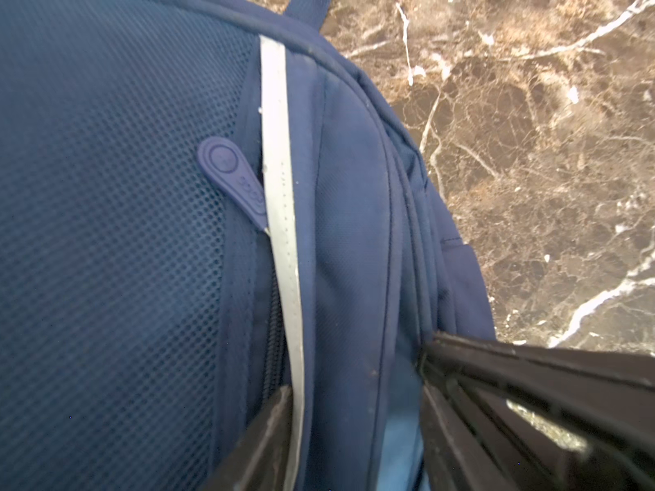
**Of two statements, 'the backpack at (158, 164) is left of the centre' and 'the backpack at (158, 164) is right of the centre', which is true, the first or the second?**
The first

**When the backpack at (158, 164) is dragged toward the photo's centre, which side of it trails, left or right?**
Left

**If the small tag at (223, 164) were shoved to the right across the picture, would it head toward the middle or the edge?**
The middle

